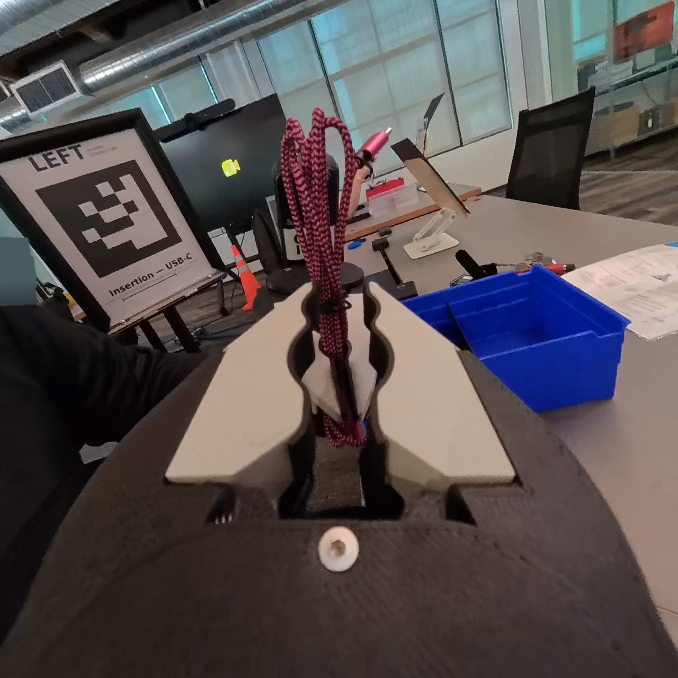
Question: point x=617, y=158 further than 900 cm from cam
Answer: No.

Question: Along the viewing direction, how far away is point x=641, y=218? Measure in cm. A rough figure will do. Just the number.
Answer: 237

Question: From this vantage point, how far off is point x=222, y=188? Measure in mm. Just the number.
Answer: 3438

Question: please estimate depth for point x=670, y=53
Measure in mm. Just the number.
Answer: 3618

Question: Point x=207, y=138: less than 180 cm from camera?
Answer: No.

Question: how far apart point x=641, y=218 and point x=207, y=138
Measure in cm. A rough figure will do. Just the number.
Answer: 382

